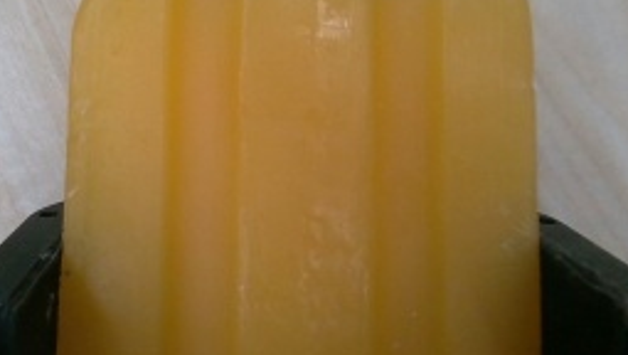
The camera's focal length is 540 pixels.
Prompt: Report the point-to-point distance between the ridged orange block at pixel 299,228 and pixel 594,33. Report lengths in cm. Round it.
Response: ~9 centimetres.

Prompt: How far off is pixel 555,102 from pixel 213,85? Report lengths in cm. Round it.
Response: ~8 centimetres.

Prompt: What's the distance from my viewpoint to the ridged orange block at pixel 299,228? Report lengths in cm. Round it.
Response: ~8 centimetres.

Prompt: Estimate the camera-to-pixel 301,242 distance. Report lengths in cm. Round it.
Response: ~8 centimetres.

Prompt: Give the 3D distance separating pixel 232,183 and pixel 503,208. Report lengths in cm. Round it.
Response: ~4 centimetres.

